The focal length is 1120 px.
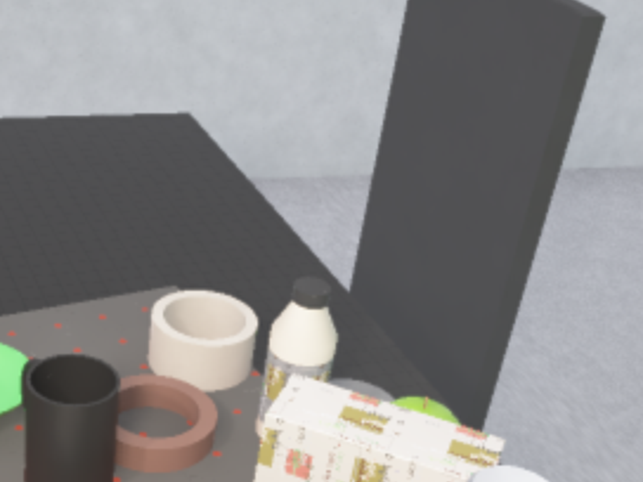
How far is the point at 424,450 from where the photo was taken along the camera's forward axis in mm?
806

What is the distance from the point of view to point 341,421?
821 mm

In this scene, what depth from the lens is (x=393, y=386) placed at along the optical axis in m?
1.052

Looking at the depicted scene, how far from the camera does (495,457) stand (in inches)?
31.99

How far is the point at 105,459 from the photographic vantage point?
0.824m

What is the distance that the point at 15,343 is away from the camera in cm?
101.2
